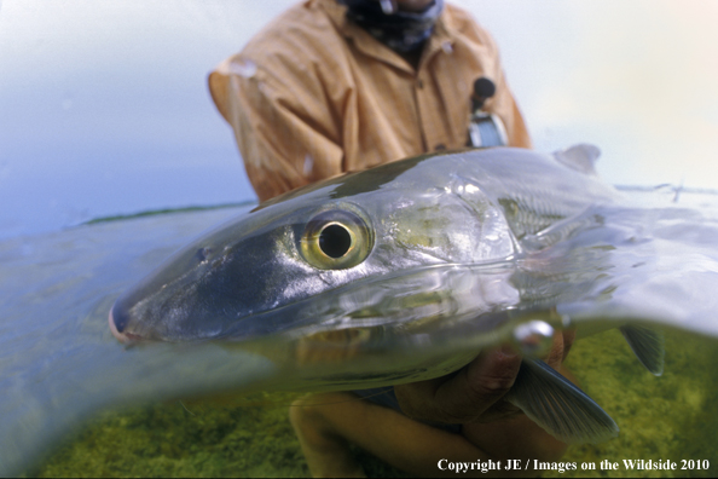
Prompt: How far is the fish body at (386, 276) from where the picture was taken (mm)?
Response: roughly 220 millimeters

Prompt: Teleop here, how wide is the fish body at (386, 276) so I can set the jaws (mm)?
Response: roughly 98 millimeters

